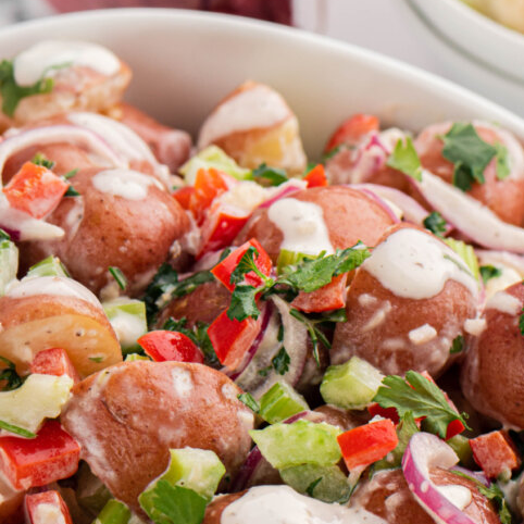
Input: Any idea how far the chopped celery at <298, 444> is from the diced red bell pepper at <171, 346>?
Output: About 2 in
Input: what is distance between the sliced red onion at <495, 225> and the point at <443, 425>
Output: About 4 in
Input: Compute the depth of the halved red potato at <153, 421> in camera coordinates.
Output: About 17 in
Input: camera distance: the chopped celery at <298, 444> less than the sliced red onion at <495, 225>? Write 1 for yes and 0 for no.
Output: 1
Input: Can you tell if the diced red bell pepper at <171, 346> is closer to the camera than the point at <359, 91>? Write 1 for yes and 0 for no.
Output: 1
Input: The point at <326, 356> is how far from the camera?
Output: About 19 in
